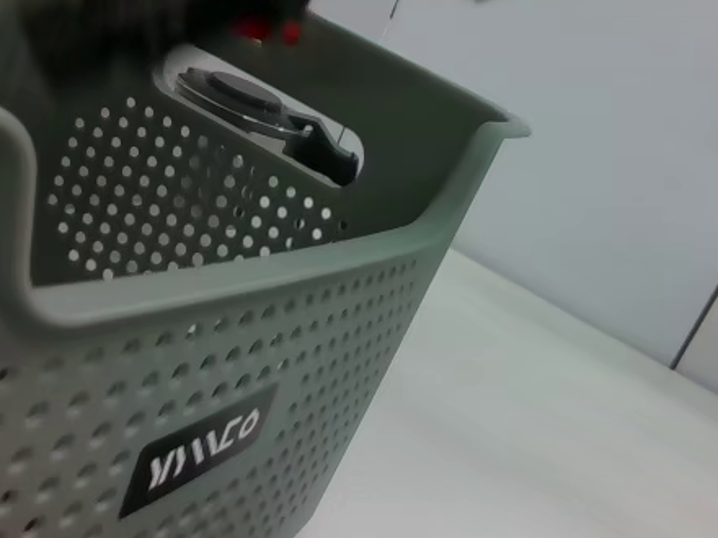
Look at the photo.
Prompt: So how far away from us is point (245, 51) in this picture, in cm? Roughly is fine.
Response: 44 cm.

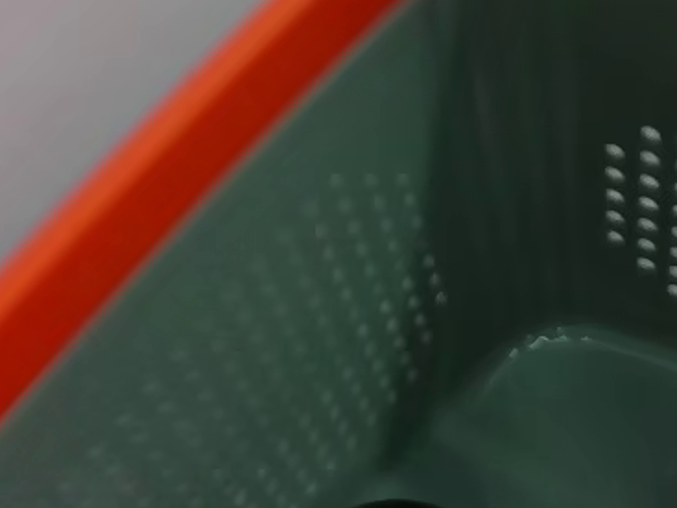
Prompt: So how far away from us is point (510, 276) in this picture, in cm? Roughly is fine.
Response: 38 cm.

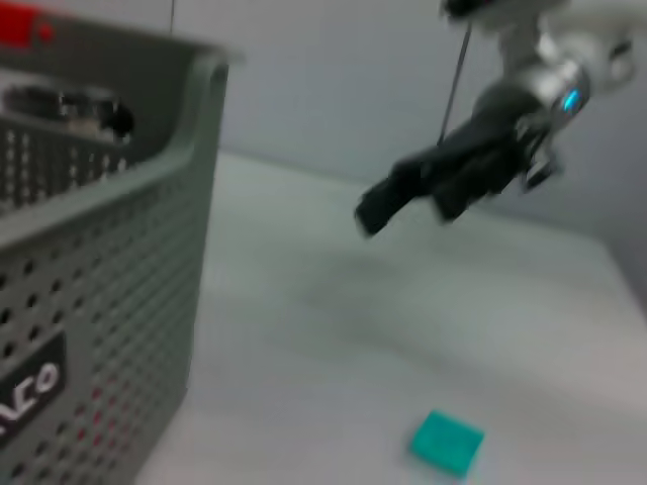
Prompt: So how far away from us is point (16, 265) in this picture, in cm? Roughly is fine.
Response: 16 cm.

